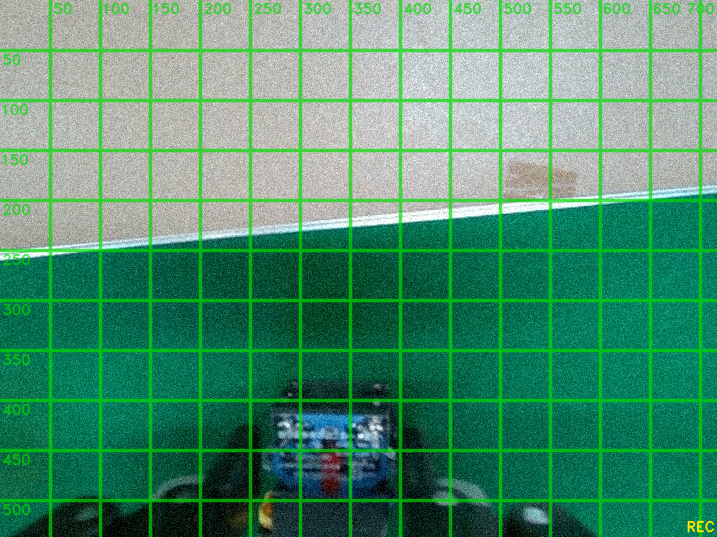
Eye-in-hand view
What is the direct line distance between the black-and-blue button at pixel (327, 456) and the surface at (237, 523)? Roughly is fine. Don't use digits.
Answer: Three centimetres.
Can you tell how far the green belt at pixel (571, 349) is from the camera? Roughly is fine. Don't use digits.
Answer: Fifteen centimetres.
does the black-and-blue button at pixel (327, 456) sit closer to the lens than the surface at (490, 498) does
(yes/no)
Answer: Yes.
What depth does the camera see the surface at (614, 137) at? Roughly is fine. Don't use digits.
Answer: Twenty-one centimetres.
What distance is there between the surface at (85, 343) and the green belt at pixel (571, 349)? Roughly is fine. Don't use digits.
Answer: Fifteen centimetres.
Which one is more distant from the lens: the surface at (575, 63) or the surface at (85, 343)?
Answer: The surface at (575, 63).
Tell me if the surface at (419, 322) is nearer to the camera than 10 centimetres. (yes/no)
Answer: No.
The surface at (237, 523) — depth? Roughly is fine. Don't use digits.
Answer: Fourteen centimetres.
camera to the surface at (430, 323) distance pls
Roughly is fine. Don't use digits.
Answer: Fifteen centimetres.
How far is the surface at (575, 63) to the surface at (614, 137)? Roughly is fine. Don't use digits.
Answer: Three centimetres.
